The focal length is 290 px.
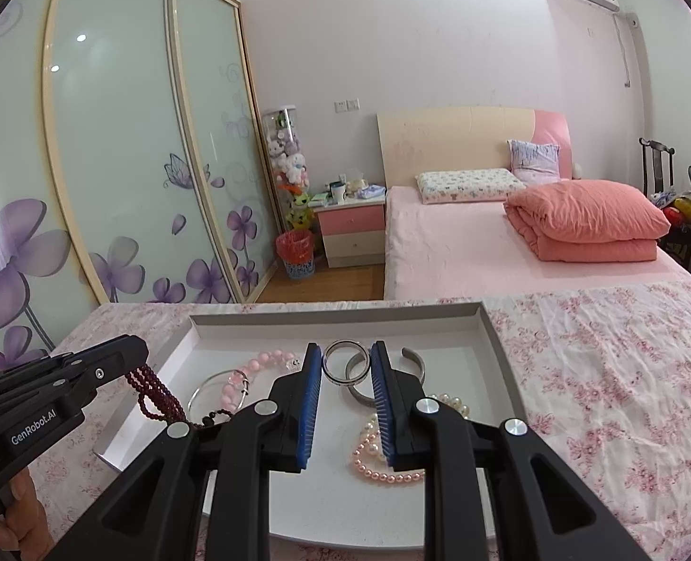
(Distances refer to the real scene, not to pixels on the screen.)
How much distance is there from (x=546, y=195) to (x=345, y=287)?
1266 mm

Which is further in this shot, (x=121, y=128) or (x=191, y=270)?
(x=191, y=270)

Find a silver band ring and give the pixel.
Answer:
(347, 362)

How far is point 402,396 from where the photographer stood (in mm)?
85

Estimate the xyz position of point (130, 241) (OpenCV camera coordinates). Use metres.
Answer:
(-0.854, -0.152, 0.927)

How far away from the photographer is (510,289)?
2.666ft

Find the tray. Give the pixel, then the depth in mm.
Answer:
(338,319), 286 mm

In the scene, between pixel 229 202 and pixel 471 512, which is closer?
pixel 471 512

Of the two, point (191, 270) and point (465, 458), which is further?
point (191, 270)

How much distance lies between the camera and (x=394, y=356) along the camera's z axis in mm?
256

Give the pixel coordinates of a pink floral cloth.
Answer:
(608,373)

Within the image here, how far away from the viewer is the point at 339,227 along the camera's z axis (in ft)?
6.246

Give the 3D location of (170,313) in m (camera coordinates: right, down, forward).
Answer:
(-0.275, 0.052, 0.399)

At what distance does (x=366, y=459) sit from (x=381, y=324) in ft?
0.438

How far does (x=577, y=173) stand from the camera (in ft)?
5.208

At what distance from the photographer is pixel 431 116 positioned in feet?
5.604

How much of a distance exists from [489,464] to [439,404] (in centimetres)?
2.5

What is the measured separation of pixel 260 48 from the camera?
1.630 metres

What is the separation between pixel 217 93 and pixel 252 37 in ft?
2.379

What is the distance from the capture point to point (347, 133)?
1.918 m
